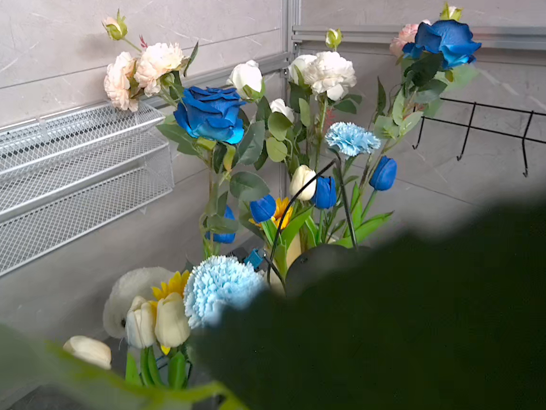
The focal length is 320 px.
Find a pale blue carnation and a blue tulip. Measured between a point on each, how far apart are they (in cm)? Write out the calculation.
Pale blue carnation: pixel (347, 136), depth ≈ 42.4 cm
Blue tulip: pixel (385, 172), depth ≈ 43.4 cm
Gap in the image plane ≈ 7.1 cm
Depth gap = 43.4 - 42.4 = 1.0 cm
Distance = sqrt(gap in the image plane^2 + depth gap^2) = sqrt(7.1^2 + 1.0^2) = 7.2 cm
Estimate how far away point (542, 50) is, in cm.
47.1
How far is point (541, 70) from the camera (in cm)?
48.0
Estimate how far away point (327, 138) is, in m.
0.435
